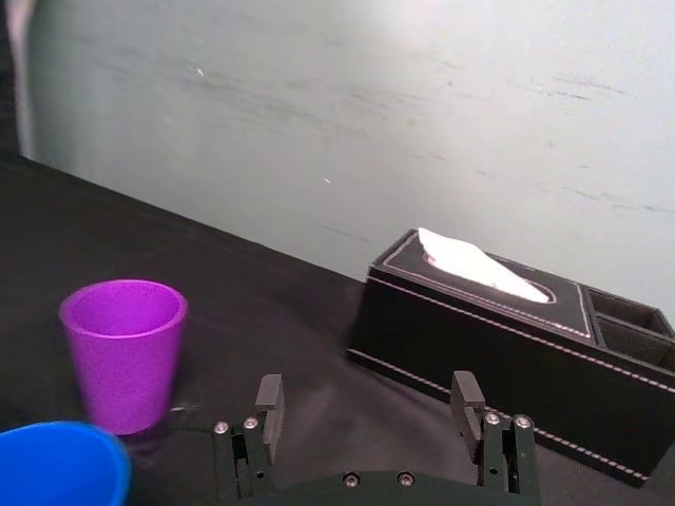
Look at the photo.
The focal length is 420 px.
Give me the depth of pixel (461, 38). Roughly 620 millimeters
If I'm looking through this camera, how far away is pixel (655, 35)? Roughly 524 millimeters
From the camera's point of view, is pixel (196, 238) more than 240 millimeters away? Yep
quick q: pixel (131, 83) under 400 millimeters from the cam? Nope
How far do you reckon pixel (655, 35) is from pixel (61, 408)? Roughly 741 millimeters
